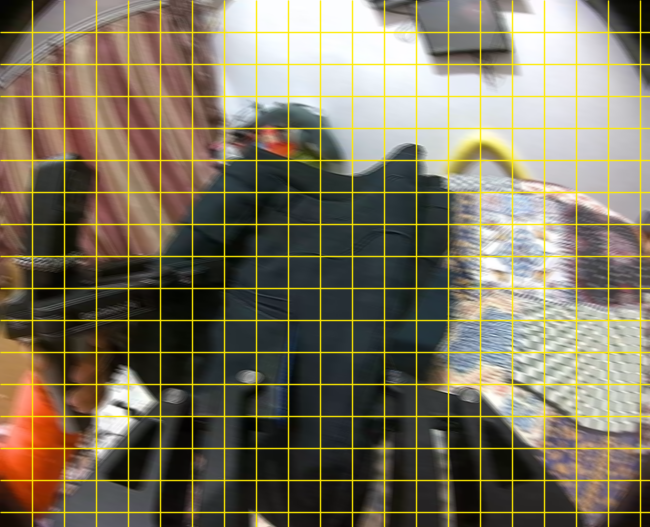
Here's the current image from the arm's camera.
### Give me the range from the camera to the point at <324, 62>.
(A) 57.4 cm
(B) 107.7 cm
B

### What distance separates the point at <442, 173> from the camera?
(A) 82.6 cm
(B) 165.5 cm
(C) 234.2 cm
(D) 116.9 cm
D

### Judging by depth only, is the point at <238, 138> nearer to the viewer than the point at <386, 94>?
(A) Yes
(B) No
B

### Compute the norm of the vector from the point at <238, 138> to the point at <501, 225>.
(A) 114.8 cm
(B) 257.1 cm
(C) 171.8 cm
C

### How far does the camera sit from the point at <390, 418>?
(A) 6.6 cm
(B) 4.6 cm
A

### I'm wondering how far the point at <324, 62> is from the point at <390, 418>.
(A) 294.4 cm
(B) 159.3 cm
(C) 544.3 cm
B

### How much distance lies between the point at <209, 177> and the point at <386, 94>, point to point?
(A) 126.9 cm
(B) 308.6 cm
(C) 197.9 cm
A

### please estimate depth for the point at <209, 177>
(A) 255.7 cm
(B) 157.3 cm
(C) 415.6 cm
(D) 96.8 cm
B

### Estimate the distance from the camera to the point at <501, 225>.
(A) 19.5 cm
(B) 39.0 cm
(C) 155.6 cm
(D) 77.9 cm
B

